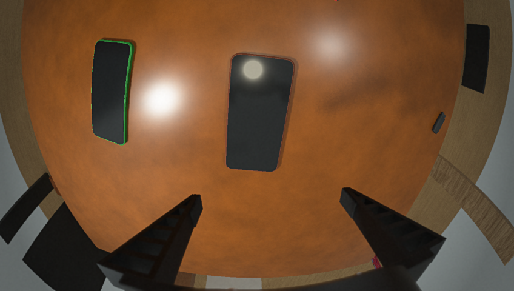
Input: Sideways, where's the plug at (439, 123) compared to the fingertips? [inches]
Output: right by 13.0
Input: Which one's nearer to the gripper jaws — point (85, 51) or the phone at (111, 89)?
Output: phone at (111, 89)
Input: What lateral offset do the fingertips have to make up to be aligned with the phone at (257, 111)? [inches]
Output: left by 0.3
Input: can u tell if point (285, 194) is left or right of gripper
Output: right
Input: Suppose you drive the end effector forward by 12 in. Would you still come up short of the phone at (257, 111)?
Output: no
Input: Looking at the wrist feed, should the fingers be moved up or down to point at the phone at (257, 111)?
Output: up
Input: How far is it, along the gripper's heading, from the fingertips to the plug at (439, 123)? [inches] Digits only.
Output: 4.9
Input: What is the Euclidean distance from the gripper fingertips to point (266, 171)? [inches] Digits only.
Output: 5.8
